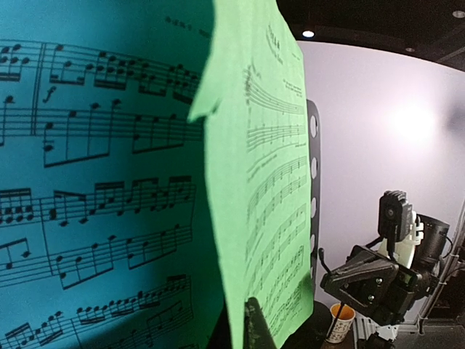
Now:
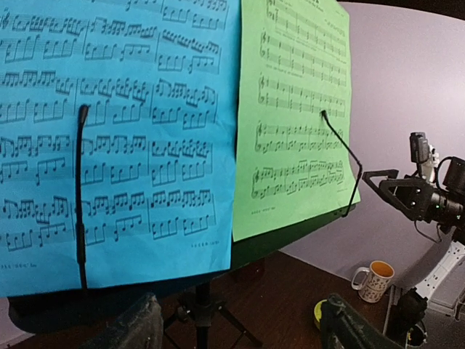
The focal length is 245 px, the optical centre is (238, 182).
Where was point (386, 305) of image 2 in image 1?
[352, 339]
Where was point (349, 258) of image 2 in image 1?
hidden
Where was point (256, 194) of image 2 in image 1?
out of view
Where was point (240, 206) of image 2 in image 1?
out of view
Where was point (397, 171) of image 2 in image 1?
[359, 244]
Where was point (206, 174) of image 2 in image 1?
out of view
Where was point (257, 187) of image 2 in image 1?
out of view
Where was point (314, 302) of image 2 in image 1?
out of view
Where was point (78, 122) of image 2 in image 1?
out of view
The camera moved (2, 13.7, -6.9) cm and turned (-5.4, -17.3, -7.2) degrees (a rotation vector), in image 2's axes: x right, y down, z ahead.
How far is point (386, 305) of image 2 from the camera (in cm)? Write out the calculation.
Same point in image 1: (352, 339)
Lens distortion: too large to triangulate
Depth: about 64.7 cm
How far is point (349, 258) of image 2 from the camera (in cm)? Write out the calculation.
Same point in image 1: hidden, so can't triangulate
Depth: about 81.1 cm
